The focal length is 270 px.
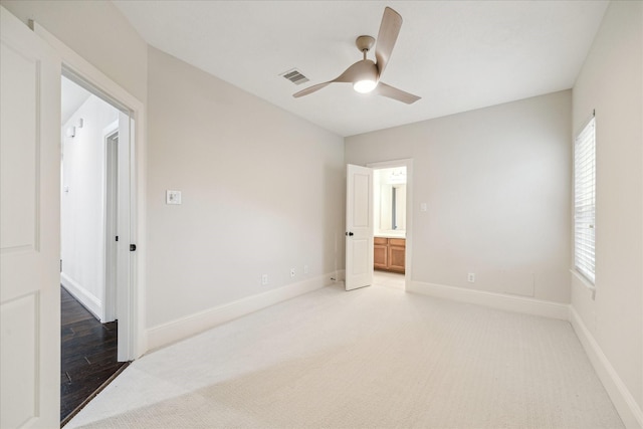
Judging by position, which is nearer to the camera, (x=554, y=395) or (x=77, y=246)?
(x=554, y=395)

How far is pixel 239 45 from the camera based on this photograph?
243cm

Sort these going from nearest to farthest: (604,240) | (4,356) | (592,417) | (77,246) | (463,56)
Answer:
(4,356) → (592,417) → (604,240) → (463,56) → (77,246)

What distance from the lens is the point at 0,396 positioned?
1125 millimetres

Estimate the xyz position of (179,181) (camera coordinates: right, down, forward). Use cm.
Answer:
(-137, -32, 264)

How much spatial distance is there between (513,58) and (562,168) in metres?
1.56

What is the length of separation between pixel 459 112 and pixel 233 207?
3.40m

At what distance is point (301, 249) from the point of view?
4223 mm

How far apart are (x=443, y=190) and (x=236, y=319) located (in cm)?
337

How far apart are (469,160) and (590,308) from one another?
2.21m

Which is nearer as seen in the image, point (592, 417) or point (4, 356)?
point (4, 356)

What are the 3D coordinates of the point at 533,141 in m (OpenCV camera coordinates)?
(2.67, -0.92, 3.44)

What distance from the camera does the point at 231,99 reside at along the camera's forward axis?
3.15 metres

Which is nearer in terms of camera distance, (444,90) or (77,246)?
(444,90)

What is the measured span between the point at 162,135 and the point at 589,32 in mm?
3706

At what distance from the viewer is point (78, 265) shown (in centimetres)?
382

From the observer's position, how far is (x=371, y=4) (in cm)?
192

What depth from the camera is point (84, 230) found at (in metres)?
3.63

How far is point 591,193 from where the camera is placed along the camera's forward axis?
2506 mm

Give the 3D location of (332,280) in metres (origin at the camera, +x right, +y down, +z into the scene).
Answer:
(0.19, 1.18, 4.86)

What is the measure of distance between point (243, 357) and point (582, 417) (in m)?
2.33

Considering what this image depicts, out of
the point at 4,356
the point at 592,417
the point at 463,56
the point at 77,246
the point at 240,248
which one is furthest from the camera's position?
the point at 77,246

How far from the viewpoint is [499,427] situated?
158 centimetres
